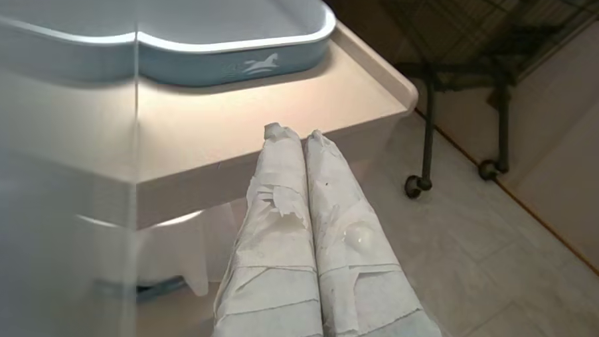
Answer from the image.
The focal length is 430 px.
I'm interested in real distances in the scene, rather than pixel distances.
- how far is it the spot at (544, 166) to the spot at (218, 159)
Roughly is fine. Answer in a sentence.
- The estimated distance from the spot at (218, 159) to the spot at (544, 166) is 1.7 m.
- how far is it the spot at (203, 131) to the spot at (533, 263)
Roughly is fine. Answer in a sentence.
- The estimated distance from the spot at (533, 263) to the spot at (203, 131) is 1.7 m.
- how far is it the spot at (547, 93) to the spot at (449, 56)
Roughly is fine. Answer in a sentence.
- The estimated distance from the spot at (449, 56) to the spot at (547, 93) is 0.4 m.
